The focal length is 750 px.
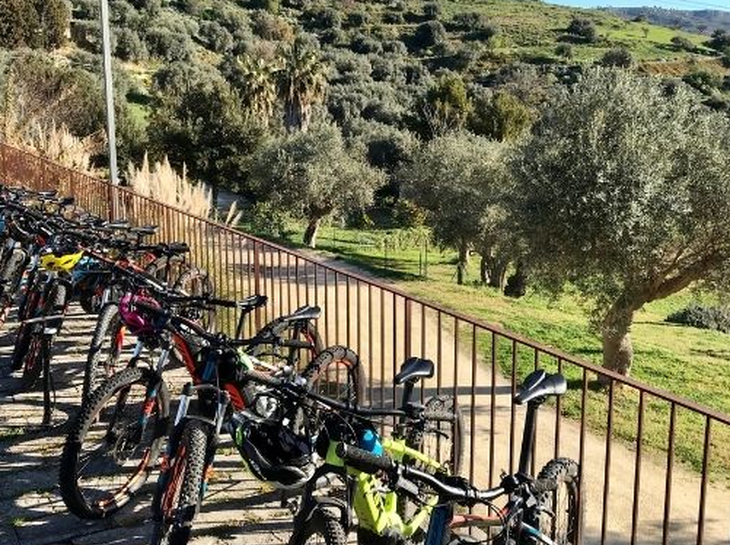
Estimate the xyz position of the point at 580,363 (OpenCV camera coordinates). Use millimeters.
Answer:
(867, 365, 3116)

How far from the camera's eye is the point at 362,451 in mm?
2456

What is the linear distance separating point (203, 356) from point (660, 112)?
470 inches

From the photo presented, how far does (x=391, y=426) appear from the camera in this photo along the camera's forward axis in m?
4.08

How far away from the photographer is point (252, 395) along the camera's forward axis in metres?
3.26

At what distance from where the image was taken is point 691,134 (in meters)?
13.4

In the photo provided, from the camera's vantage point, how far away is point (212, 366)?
3320 mm

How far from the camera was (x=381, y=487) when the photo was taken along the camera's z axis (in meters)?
2.69

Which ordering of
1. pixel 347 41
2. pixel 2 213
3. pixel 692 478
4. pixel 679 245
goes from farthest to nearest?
pixel 347 41, pixel 679 245, pixel 692 478, pixel 2 213

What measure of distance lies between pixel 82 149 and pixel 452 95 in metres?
31.4

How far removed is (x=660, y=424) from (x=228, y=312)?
24.8 feet

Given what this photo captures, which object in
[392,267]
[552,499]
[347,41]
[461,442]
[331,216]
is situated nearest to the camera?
[552,499]

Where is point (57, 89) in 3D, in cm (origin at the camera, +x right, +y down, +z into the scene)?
(-1272, -756, 3031)

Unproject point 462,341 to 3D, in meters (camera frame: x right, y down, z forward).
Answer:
(1.86, 1.32, 14.66)

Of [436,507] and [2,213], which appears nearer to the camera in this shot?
[436,507]

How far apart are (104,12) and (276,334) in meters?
7.87

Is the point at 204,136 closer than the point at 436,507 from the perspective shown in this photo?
No

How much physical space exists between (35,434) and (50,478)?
0.57m

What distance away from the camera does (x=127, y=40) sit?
4680cm

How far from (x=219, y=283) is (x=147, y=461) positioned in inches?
141

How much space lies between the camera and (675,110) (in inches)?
528

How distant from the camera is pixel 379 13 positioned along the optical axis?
75.3 meters
